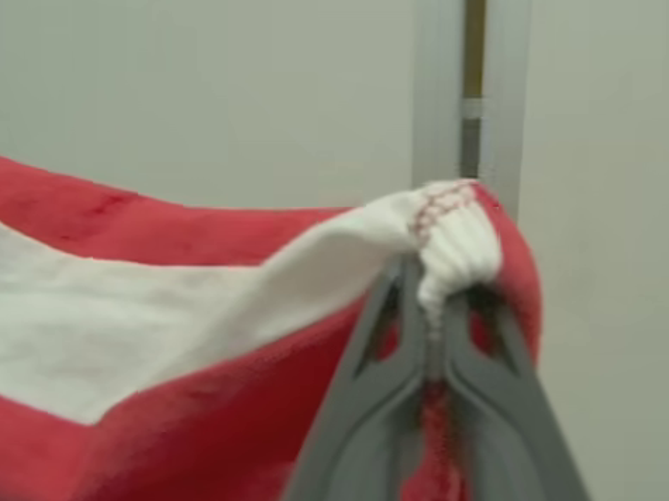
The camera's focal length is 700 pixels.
<question>Which is the more distant of the surface at (x=157, y=58) and the surface at (x=468, y=45)?</question>
<answer>The surface at (x=157, y=58).</answer>
<question>Farther one, the surface at (x=520, y=170) or the surface at (x=69, y=90)?</question>
<answer>The surface at (x=69, y=90).</answer>
<question>How far is the surface at (x=157, y=58) from the surface at (x=375, y=90)? Roughly is fine.</question>
<answer>186 millimeters.</answer>
<question>which one closer to camera, the surface at (x=55, y=14) or the surface at (x=375, y=90)?</question>
<answer>The surface at (x=375, y=90).</answer>
<question>Tell me the distance from the camera to the surface at (x=223, y=166). Roughly is fine.</question>
<answer>562 millimeters.</answer>
<question>Calculate the distance from the surface at (x=69, y=90) to the surface at (x=223, y=166). Roughly is fine.</question>
<answer>154 millimeters.</answer>
<question>How far off is the surface at (x=55, y=14) from the surface at (x=468, y=45)? Roughly is fine.</question>
<answer>346 millimeters.</answer>
